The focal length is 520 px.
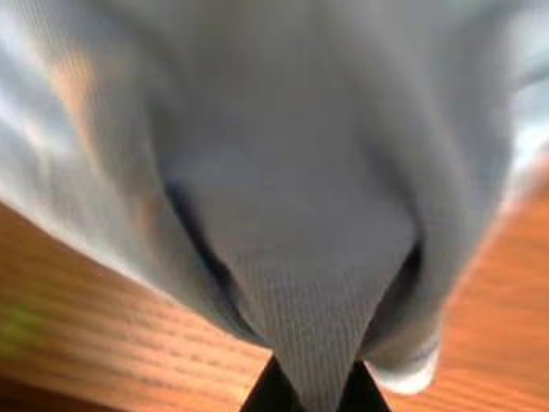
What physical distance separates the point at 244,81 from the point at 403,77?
0.039 meters

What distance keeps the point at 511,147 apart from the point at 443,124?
2.0 cm

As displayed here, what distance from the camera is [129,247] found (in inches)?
5.88

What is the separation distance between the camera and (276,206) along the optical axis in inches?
5.21

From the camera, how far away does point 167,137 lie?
0.133 m

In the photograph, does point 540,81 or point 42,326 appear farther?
point 42,326

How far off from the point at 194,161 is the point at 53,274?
6.3cm

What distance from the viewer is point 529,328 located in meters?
0.160

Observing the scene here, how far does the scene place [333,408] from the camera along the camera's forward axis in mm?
72

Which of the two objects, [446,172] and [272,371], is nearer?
[272,371]

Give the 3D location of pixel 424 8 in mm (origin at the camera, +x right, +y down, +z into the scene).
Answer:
(35, -45, 115)

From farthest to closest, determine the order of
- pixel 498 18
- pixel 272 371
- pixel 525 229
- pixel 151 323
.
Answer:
pixel 151 323 > pixel 525 229 > pixel 498 18 > pixel 272 371

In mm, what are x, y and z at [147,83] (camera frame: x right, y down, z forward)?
(-31, -30, 128)

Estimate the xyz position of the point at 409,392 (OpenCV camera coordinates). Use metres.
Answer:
(0.047, 0.064, 0.176)

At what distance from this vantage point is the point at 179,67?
0.127m

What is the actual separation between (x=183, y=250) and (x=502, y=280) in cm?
9.4

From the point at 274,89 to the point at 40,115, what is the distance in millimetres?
59

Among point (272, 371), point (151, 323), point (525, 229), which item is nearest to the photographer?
point (272, 371)

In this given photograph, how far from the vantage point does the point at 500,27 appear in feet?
0.378

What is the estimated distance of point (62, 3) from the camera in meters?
0.120

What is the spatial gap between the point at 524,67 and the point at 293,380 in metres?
0.093

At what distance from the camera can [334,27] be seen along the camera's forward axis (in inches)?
4.65

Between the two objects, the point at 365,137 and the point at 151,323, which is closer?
the point at 365,137
